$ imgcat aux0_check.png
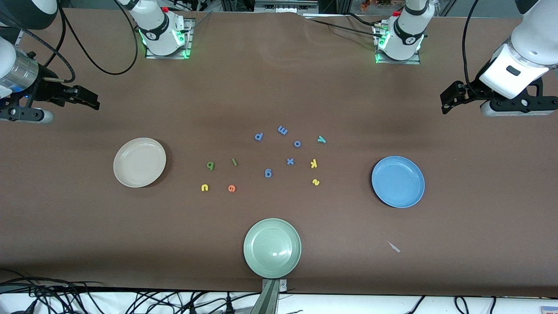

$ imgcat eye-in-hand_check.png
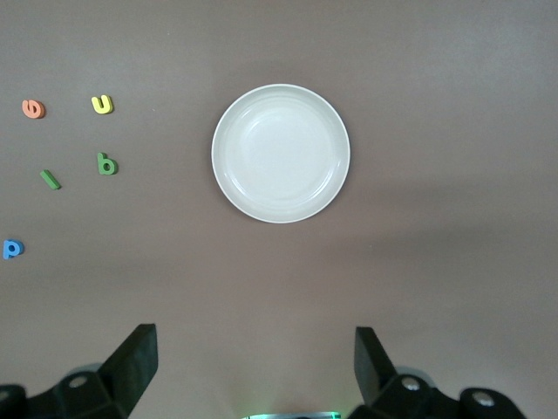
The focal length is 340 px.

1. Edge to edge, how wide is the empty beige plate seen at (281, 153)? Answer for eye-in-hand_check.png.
201 mm.
